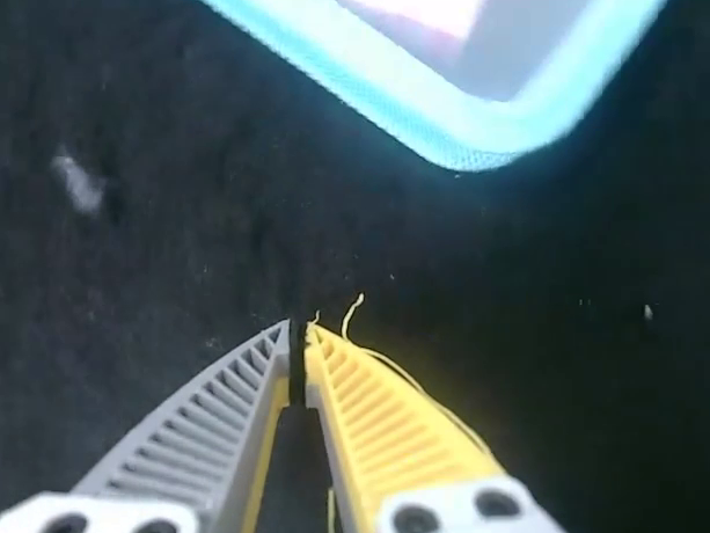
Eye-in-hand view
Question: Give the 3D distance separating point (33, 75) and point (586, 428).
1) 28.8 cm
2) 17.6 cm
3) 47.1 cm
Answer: 2) 17.6 cm

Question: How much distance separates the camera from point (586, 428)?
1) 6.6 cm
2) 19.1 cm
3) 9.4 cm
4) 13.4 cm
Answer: 4) 13.4 cm

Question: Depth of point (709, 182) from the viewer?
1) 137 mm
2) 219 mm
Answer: 1) 137 mm

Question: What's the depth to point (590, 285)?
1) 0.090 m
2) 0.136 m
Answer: 2) 0.136 m

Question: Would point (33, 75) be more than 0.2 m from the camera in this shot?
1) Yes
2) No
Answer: 2) No

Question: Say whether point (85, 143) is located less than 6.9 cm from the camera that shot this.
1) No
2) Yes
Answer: 1) No

